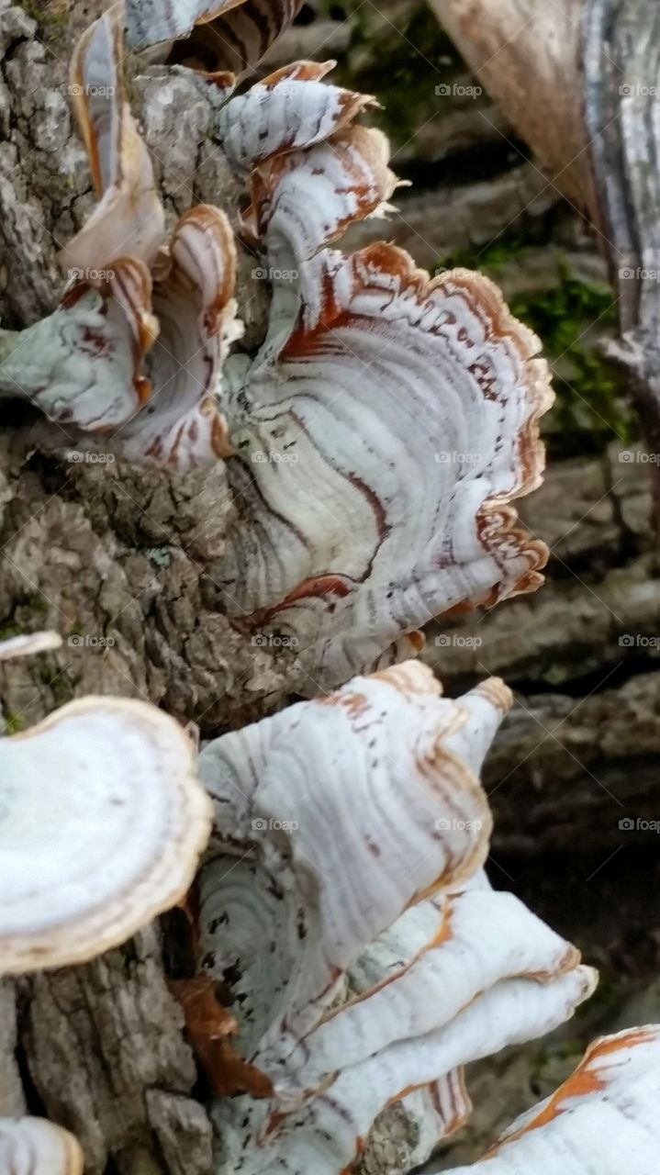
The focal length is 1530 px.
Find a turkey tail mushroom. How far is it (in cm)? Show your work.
Location: (364, 406)
Edge pixels: (307, 62), (387, 654)
Span in pixels = √((387 − 307)² + (654 − 62)²) = 597 px
Physical span ≈ 7.0 cm
Depth = focal length × physical span ÷ span in pixels = 1530 × 7.0 ÷ 597 = 17.9 cm
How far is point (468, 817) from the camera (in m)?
0.147
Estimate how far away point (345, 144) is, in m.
0.178
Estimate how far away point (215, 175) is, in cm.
19.1
